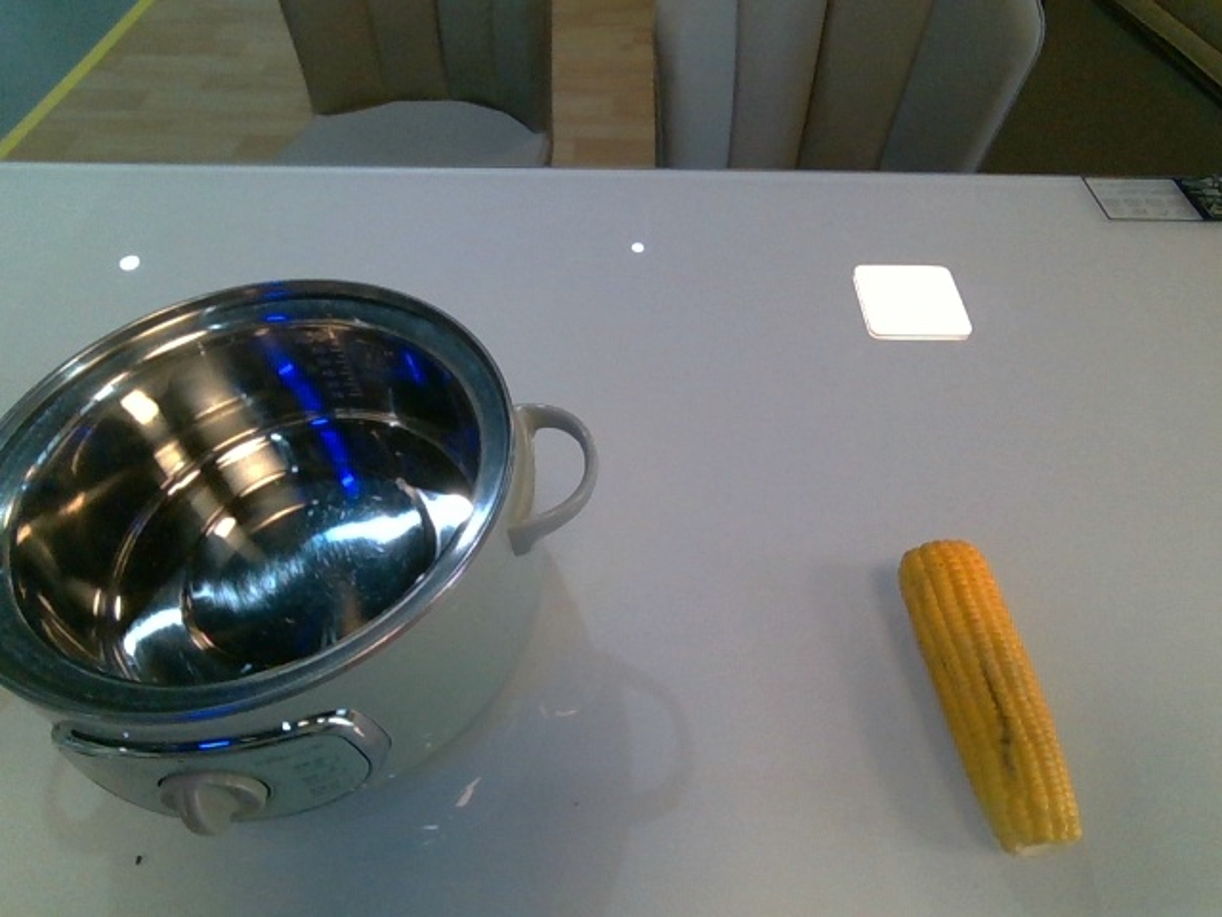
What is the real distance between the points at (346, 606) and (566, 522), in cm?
15.6
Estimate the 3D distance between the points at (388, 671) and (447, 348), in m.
0.18
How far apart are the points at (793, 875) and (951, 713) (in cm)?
11.3
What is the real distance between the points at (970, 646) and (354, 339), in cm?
36.6
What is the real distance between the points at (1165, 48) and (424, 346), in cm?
152.8
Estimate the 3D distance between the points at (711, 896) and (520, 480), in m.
0.22
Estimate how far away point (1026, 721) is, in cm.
35.6
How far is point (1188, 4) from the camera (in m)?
1.28
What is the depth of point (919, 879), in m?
0.36
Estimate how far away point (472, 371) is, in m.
0.38
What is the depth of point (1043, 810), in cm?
33.7
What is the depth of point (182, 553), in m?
0.41
